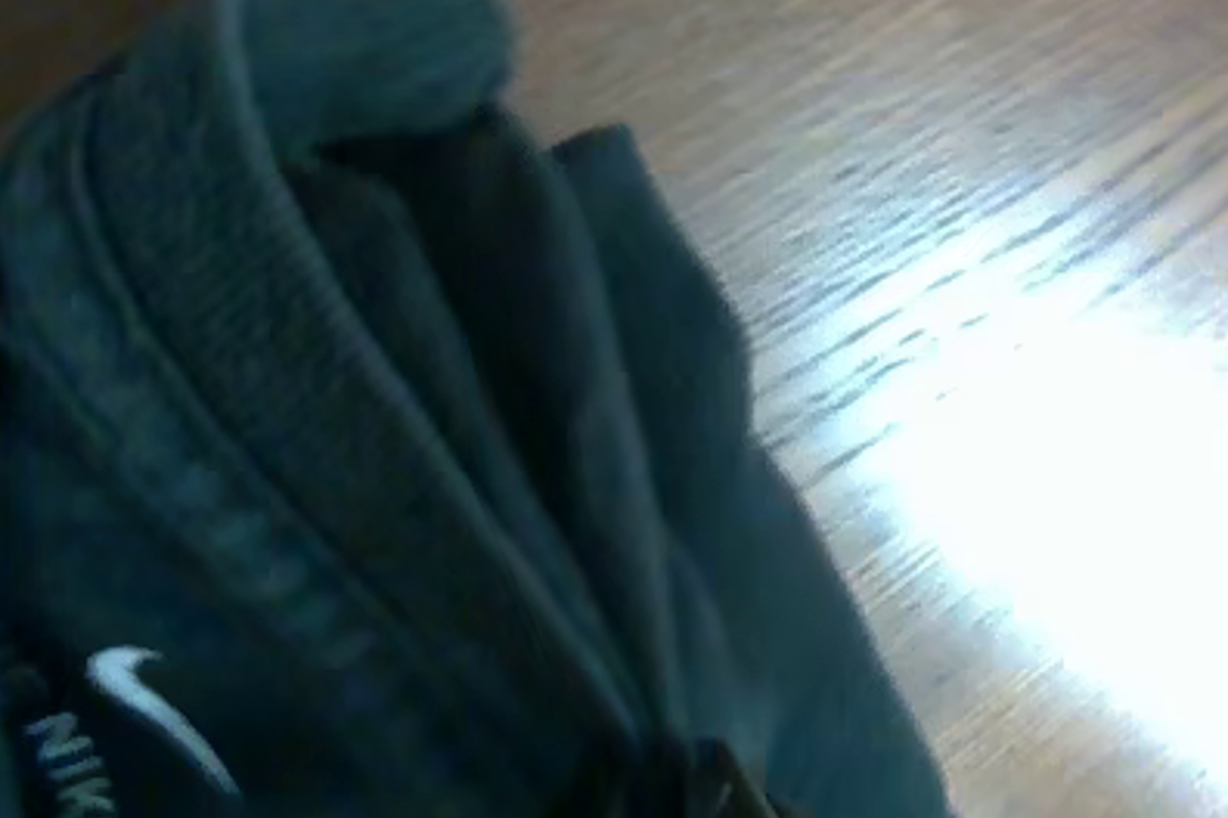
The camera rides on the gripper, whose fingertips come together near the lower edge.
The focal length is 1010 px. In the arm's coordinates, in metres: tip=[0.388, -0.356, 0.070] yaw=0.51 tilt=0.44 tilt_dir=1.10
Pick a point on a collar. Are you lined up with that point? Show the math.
Collar: at (268, 546)
Where the gripper would land: (582, 678)
Offset right in the picture ≈ -0.034 m
Offset up in the picture ≈ 0.015 m
Picture right, in the arm's axes = (cos(yaw), sin(yaw)) = (cos(0.51), sin(0.51)) = (0.873, 0.488)
Picture up, in the arm's axes = (-sin(yaw), cos(yaw)) = (-0.488, 0.873)
Move = offset right × picture right + offset up × picture up = -0.034 × (0.873, 0.488) + 0.015 × (-0.488, 0.873) = (-0.037, -0.003) m
Target = tip + move = (0.388, -0.356) + (-0.037, -0.003) = (0.351, -0.359) m
Distance to move = √((-0.037)² + (-0.003)²) = 0.037 m
Lined up (within 0.02 m)? 0.037 ≥ 0.02, so no
